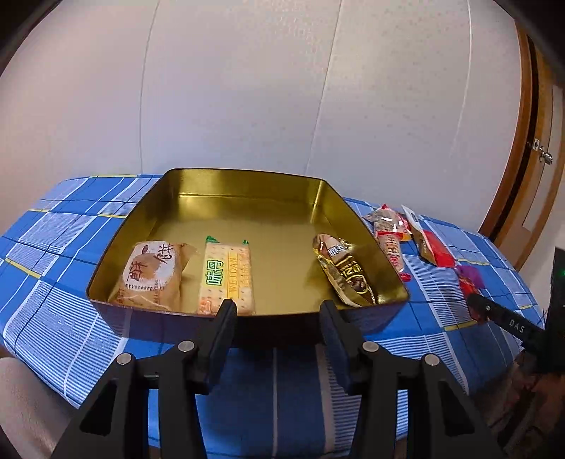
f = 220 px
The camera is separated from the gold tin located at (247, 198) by 37.2 cm.
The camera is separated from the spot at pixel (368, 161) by 44.5 cm.
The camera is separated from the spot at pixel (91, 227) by 24.3 cm.
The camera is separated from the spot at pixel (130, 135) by 36.8 cm.
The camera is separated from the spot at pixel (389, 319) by 17.5 cm.
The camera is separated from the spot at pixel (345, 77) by 33.0 cm.
